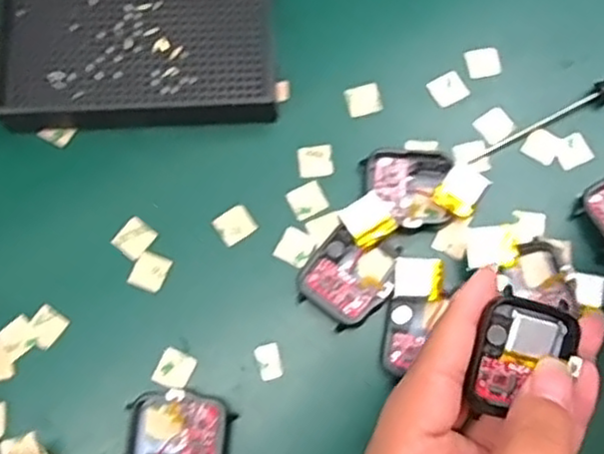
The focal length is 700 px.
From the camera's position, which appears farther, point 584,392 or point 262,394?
point 262,394

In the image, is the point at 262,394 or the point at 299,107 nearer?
the point at 262,394

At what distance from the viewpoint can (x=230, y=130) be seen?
357 mm

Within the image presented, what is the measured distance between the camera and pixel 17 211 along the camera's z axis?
35.0 cm

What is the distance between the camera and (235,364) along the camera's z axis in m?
0.330

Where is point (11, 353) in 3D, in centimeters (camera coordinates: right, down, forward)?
(-13.5, 5.9, 33.1)

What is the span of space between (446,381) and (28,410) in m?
0.198

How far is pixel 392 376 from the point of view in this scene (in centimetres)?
32.0

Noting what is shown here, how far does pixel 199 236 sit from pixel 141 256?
2.9cm

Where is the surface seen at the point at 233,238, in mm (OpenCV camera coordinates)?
(-33, 6, 342)

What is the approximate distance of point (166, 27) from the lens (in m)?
0.354

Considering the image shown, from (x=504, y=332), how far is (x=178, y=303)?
0.518ft

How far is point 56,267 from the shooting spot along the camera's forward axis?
0.342 m

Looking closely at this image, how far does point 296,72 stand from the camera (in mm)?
365

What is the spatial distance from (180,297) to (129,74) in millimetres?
113

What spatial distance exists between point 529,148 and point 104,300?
8.73 inches

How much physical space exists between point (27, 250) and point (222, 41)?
14.0cm

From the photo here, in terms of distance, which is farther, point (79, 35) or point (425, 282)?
point (79, 35)

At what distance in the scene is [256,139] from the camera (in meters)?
0.355

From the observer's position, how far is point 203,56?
35.1 cm

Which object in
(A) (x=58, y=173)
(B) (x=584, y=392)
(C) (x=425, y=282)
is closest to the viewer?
(B) (x=584, y=392)

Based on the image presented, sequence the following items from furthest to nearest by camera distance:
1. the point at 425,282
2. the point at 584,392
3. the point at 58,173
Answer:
the point at 58,173
the point at 425,282
the point at 584,392

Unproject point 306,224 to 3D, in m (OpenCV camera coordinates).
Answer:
(0.003, -0.002, 0.343)
